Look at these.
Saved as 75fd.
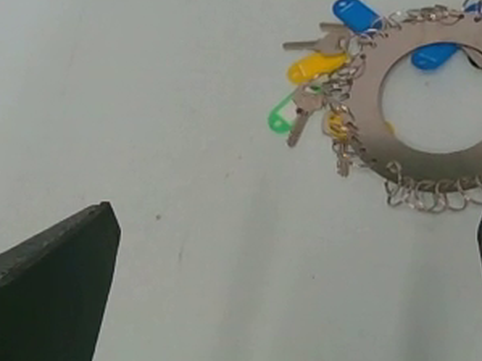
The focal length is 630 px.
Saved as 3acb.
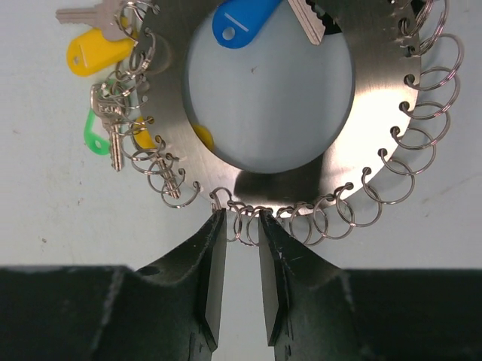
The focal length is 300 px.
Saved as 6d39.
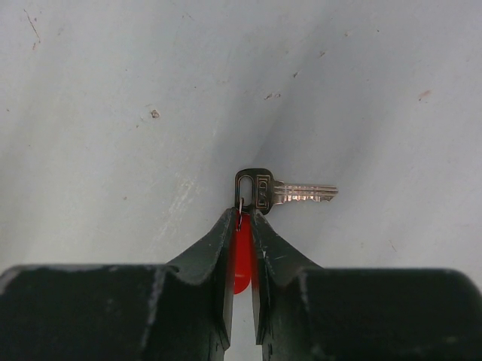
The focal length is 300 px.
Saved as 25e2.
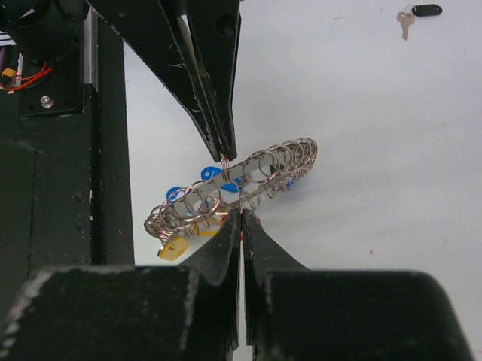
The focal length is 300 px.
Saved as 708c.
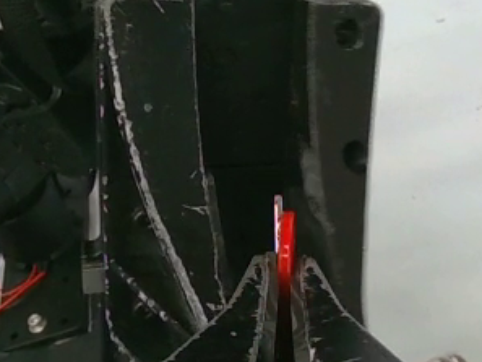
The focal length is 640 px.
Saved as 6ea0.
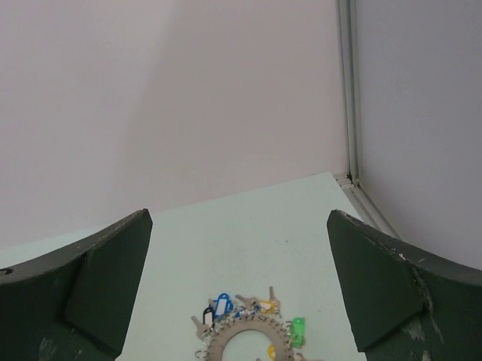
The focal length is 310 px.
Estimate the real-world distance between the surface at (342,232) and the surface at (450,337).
0.064 m.

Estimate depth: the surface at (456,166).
0.461 m.

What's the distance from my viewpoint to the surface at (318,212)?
0.719 m.

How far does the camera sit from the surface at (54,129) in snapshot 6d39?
0.149 m.

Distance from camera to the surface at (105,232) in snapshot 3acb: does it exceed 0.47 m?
No.

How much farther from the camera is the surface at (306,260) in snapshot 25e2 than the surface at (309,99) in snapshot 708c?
0.145 m.

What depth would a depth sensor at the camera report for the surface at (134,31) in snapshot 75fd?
0.555 m.

